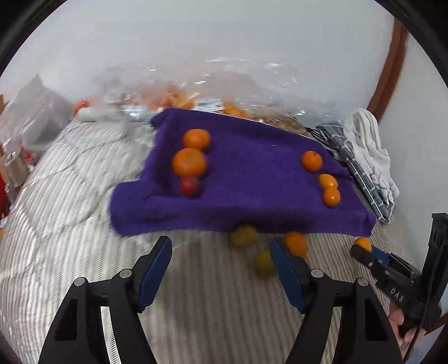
Measure the width of one of the loose fruits from the image. Use a full sentence.
=> The width of one of the loose fruits is 0.029 m.
